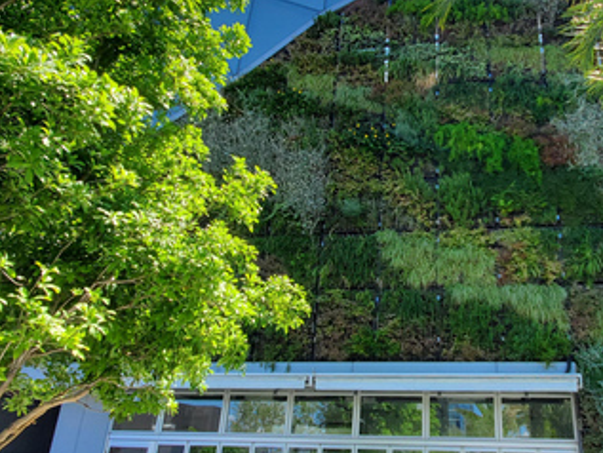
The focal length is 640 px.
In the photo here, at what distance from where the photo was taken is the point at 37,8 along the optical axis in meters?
4.51

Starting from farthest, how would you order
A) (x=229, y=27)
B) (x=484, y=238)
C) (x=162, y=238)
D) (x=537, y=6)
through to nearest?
(x=537, y=6) > (x=484, y=238) > (x=229, y=27) > (x=162, y=238)

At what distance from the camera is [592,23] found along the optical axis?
18.6 feet

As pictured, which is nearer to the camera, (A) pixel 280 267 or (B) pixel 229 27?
(B) pixel 229 27

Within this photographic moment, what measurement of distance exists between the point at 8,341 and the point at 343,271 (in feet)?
31.5

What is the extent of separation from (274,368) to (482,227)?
498cm

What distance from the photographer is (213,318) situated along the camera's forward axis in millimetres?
4478

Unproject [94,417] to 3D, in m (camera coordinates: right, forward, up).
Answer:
(-3.94, 13.13, -3.76)

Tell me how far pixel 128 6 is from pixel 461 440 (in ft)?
29.3

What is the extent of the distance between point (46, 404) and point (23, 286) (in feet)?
3.49

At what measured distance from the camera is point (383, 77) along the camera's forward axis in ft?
51.2

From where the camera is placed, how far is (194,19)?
514 centimetres

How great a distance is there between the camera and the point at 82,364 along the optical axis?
14.7ft

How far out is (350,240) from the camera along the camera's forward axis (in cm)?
1321

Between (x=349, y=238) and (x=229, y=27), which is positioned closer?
(x=229, y=27)

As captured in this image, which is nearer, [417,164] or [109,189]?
[109,189]

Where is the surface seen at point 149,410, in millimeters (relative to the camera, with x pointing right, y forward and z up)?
(-1043, 4705, -1311)

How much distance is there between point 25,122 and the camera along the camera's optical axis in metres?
3.78

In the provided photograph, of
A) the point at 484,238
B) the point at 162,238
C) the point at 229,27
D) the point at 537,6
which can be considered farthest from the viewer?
the point at 537,6

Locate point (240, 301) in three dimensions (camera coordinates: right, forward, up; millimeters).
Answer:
(-397, 4585, -534)

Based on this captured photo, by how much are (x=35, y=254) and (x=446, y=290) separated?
8.99m

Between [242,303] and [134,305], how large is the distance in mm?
703

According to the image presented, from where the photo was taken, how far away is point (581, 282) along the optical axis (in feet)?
37.5
